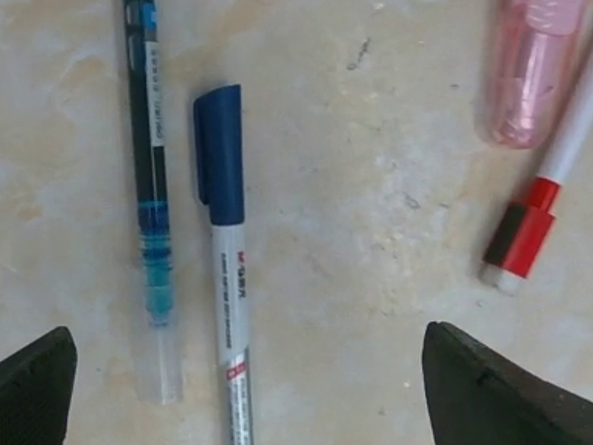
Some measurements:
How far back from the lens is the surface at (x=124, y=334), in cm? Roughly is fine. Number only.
21
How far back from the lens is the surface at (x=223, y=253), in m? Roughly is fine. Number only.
0.20
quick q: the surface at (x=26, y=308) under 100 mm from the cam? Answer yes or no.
no
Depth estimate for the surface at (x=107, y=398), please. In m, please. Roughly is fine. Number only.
0.21
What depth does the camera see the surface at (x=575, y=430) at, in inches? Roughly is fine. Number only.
3
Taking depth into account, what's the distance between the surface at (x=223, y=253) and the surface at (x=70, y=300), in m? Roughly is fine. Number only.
0.05
